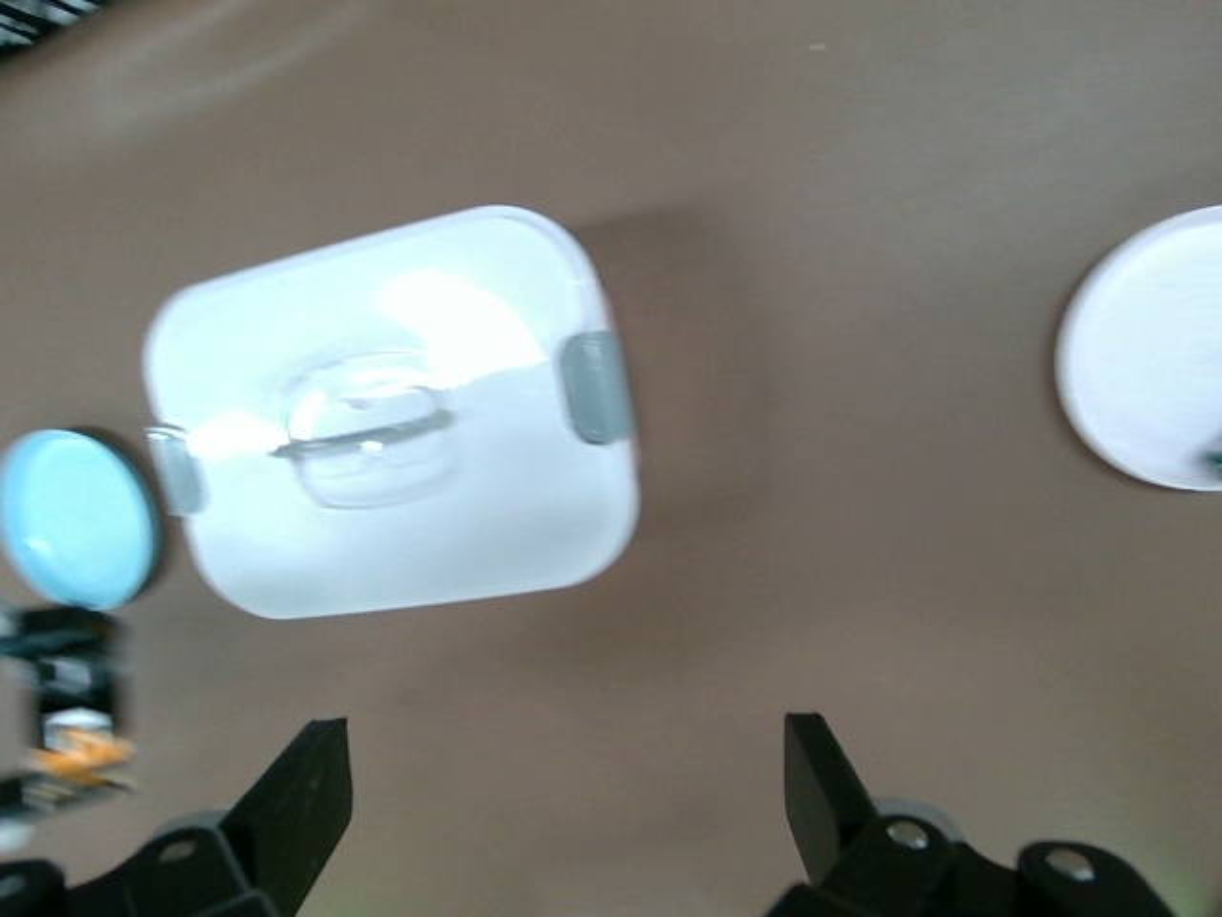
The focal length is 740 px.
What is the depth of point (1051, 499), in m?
0.532
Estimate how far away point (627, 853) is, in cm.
66.3
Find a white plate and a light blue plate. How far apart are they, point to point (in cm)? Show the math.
White plate: at (1138, 348), depth ≈ 50.0 cm
Light blue plate: at (79, 514), depth ≈ 73.8 cm
Offset across the image ≈ 90.8 cm
Depth offset = 73.8 − 50.0 = 23.8 cm
Distance = √(offset across the image² + depth offset²) = √(90.8² + 23.8²) = 93.9 cm
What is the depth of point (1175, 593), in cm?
52.3
